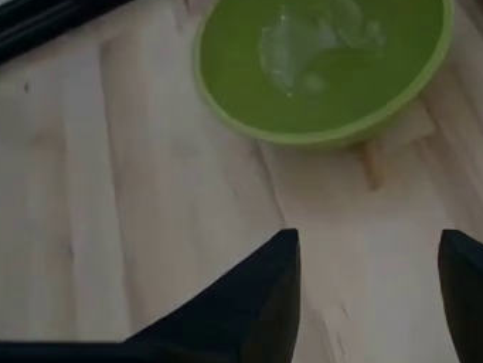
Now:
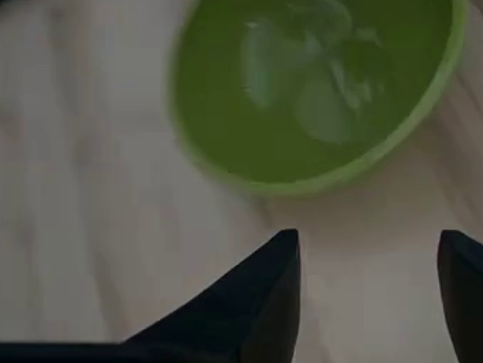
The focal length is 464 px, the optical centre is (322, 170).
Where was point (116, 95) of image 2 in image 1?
[156, 126]
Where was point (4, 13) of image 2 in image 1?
[60, 46]
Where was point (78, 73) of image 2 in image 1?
[123, 103]
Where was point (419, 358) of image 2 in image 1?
out of view
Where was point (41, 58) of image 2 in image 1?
[90, 89]
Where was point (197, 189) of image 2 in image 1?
[225, 218]
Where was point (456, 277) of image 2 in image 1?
on the gripper
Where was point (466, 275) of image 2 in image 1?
on the gripper
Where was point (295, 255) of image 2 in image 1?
on the gripper
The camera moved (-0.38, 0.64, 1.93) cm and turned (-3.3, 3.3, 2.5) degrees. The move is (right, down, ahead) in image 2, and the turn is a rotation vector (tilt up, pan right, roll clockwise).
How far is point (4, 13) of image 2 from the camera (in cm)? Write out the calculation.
In image 1: (60, 46)
Lens distortion: small
With the camera's turn undone = (60, 46) rotated by (3.3, -3.3, -2.5) degrees = (12, 25)
Parallax in y = 25 - 13 = 12 px
Pixels from centre = 25 - 170 = -145 px
Depth = (focal length * move down - pixels from centre * move ahead) / parallax = (464 * 0.64 - (-145) * 1.93) / 12 = (296.96 - (-279.85)) / 12 = 576.81 / 12 = 48.1 cm
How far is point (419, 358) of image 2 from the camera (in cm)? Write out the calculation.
In image 1: out of view, so can't triangulate
Estimated depth: about 27.4 cm
